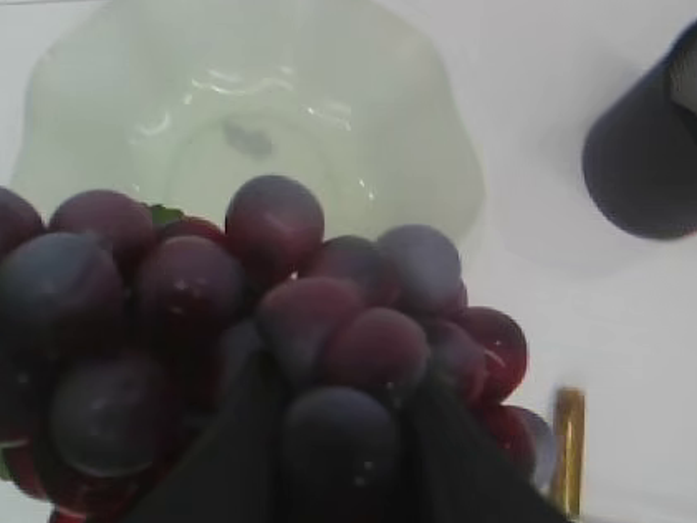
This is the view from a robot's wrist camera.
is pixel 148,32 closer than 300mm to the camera no
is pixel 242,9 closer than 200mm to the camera no
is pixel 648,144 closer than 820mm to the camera yes
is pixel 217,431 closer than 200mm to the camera yes
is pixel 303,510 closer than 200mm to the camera yes
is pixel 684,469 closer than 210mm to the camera no
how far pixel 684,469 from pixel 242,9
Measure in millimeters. approx. 323mm
